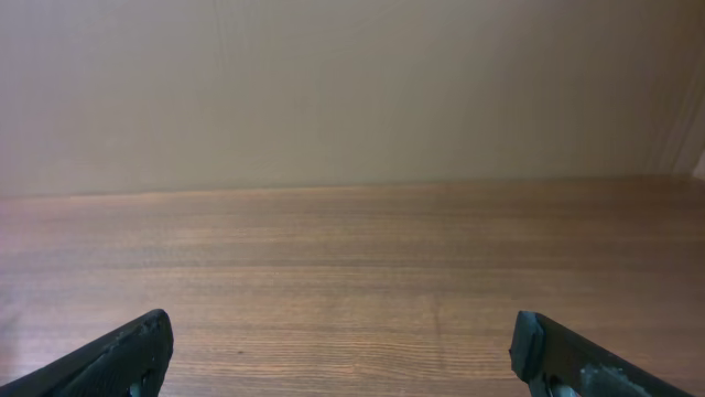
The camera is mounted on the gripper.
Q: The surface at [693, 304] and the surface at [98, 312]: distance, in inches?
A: ~23.4 in
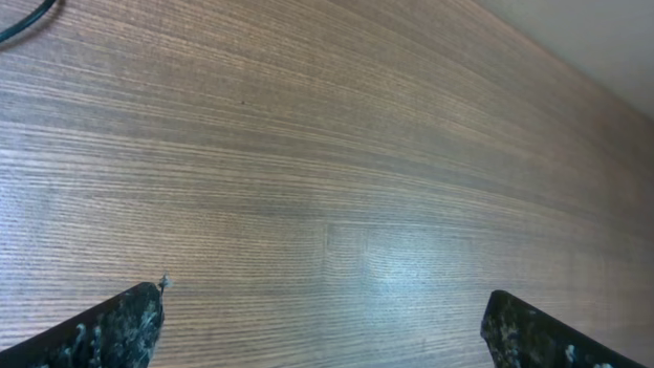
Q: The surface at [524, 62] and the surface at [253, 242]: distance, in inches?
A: ~16.9 in
